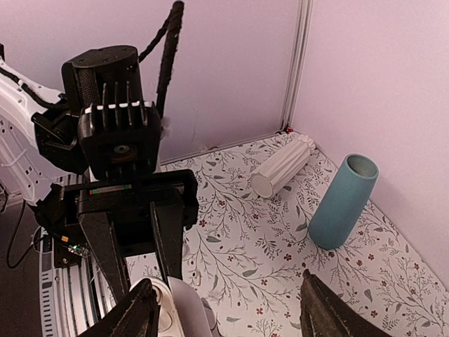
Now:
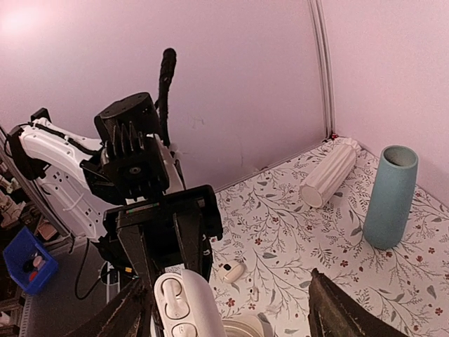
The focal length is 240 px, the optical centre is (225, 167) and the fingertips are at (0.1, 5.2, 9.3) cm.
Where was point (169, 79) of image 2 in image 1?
[177, 37]
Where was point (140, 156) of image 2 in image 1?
[138, 133]
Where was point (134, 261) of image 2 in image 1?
[101, 259]
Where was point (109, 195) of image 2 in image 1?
[61, 159]
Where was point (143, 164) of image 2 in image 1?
[138, 143]
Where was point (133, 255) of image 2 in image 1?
[100, 252]
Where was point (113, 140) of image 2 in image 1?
[101, 104]
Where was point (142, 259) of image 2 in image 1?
[111, 257]
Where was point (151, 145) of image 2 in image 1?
[155, 121]
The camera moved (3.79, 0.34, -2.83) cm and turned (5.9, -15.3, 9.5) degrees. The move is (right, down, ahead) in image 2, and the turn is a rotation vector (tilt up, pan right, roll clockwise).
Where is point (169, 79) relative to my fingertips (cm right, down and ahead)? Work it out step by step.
In image 1: (177, 37)
Lens distortion: significant, but it mostly cancels in the depth
Corrected for the turn = (177, 37) rotated by (-5.9, 15.3, -9.5) degrees = (225, 74)
Disparity in x = 225 − 169 = 56 px
Pixels from centre = 225 − 225 = 0 px
Depth = (focal length × move right − pixels from centre × move ahead) / disparity = (240 × 3.79 − 0 × (-2.83)) / 56 = (909.6 − 0) / 56 = 909.6 / 56 = 16.2 cm
Right of the camera ≈ -4.0 cm
Down from the camera ≈ -6.3 cm
From the fingertips = (right, down, depth) − fingertips = (-4.0, -6.3, 16.2) − (0.1, 5.2, 9.3) = (-4.1, -11.5, 6.9) cm
Between the fingers? no
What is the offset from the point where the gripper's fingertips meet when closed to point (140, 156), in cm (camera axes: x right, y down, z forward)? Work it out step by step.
In image 1: (138, 133)
Lens distortion: small
Corrected for the turn = (138, 133) rotated by (-5.9, 15.3, -9.5) degrees = (204, 168)
Disparity in x = 204 − 140 = 64 px
Pixels from centre = 204 − 225 = -21 px
Depth = (focal length × move right − pixels from centre × move ahead) / disparity = (240 × 3.79 − (-21) × (-2.83)) / 64 = (909.6 − 59.43) / 64 = 850.17 / 64 = 13.3 cm
Right of the camera ≈ -4.9 cm
Down from the camera ≈ -0.6 cm
From the fingertips = (right, down, depth) − fingertips = (-4.9, -0.6, 13.3) − (0.1, 5.2, 9.3) = (-5.0, -5.8, 4.0) cm
Between the fingers? no
